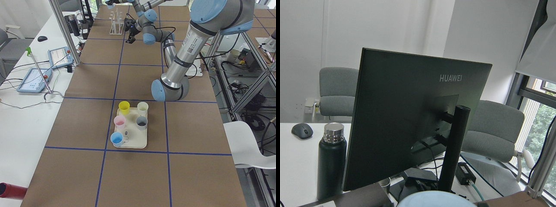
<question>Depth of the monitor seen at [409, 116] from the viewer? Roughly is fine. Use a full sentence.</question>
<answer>The camera sees the monitor seen at [409, 116] at a depth of 47 cm.</answer>
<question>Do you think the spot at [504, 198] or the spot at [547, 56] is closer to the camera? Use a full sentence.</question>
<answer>The nearer to the camera, of the spot at [504, 198] and the spot at [547, 56], is the spot at [504, 198].</answer>
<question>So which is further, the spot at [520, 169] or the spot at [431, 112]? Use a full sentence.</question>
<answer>As for the spot at [520, 169] and the spot at [431, 112], the farther away is the spot at [520, 169].</answer>
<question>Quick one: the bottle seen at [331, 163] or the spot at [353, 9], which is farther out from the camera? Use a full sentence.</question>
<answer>Of the pair the spot at [353, 9] and the bottle seen at [331, 163], the one farther out is the spot at [353, 9].</answer>
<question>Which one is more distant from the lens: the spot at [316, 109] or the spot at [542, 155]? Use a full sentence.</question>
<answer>Between the spot at [316, 109] and the spot at [542, 155], the object deeper in the scene is the spot at [316, 109].</answer>
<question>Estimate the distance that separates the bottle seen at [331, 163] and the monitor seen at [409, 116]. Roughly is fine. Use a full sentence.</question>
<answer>distance from the bottle seen at [331, 163] to the monitor seen at [409, 116] is roughly 24 cm</answer>
